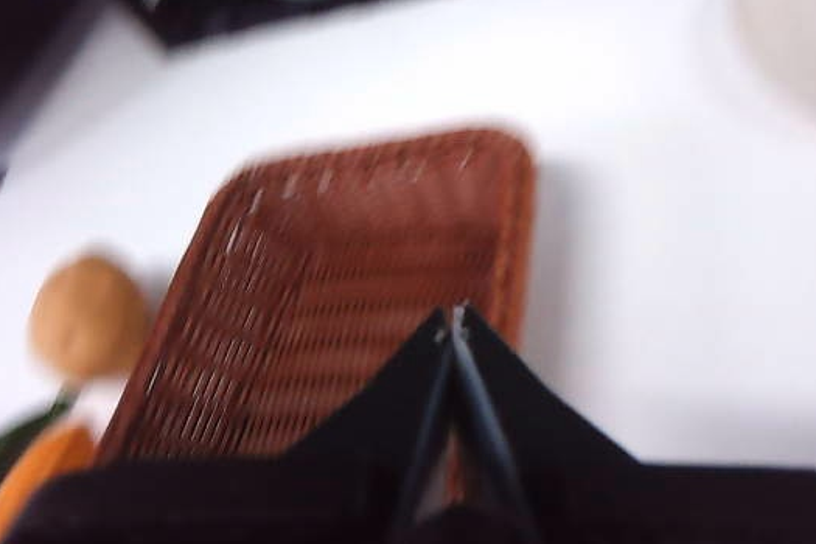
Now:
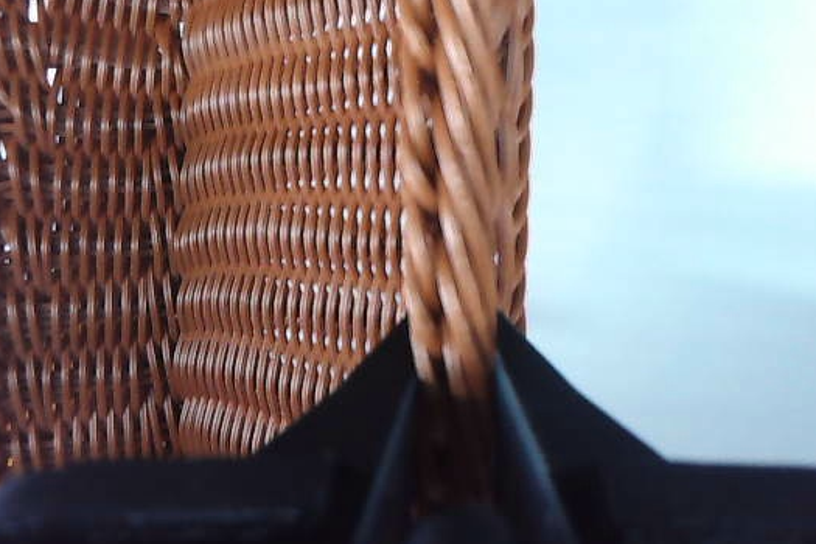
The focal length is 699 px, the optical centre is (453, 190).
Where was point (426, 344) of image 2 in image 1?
moved
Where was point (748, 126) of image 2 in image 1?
[617, 208]
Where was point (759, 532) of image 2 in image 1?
on the gripper
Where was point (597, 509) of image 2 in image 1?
on the gripper
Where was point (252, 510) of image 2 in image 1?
on the gripper
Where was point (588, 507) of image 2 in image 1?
on the gripper
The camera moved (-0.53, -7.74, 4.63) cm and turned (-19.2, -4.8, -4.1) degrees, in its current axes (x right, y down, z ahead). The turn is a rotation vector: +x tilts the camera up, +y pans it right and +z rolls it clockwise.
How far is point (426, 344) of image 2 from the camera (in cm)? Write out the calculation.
In image 1: it moved, so can't triangulate
Depth by eye ~ 10.7 cm
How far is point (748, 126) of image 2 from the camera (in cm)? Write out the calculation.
In image 1: (617, 208)
Lens distortion: small
Without the rotation = (617, 208) rotated by (19.2, 4.8, 4.1) degrees = (697, -21)
Parallax in y = -21 - 126 = -147 px
Pixels from centre = -21 - 190 = -211 px
Depth = (focal length * move down - pixels from centre * move ahead) / parallax = (699 * (-7.74) - (-211) * 4.63) / (-147) = (-5410.26 - (-976.93)) / (-147) = -4433.33 / (-147) = 30.2 cm
